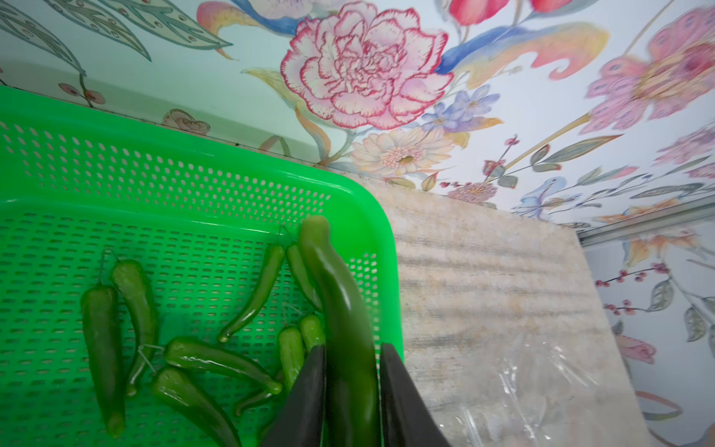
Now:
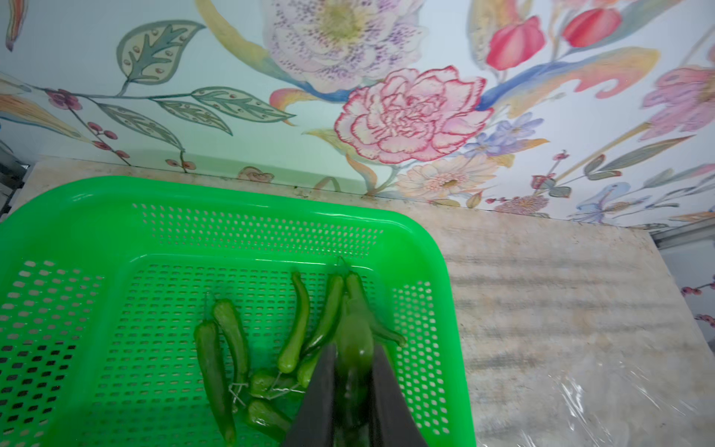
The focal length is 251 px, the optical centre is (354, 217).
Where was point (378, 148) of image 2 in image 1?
[331, 105]
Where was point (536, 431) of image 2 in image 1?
[468, 406]
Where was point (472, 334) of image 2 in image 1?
[416, 314]
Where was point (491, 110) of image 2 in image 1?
[450, 75]
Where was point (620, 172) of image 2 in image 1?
[560, 166]
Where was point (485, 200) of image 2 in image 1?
[439, 183]
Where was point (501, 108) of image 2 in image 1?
[461, 75]
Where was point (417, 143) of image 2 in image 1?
[374, 105]
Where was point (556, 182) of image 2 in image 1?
[505, 170]
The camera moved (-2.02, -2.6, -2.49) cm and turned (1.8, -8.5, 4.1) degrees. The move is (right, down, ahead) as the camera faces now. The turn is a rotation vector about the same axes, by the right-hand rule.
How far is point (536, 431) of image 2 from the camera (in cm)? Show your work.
In image 1: (468, 406)
Lens distortion: small, but non-square pixels can throw off triangulation
Estimated depth: about 33.2 cm
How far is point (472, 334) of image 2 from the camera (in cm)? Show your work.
In image 1: (416, 314)
Lens distortion: small, but non-square pixels can throw off triangulation
Estimated depth: about 35.8 cm
